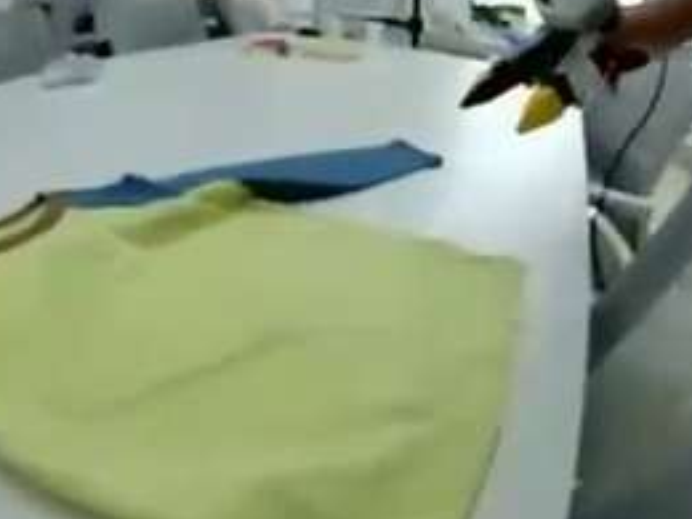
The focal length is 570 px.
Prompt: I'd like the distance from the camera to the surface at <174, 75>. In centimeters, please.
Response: About 110.7 cm

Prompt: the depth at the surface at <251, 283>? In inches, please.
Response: About 14.8 in

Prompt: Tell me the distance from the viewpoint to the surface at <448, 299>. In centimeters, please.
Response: About 39.2 cm

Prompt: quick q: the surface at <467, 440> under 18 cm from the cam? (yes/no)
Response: No

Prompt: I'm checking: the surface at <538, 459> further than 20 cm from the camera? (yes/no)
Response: Yes

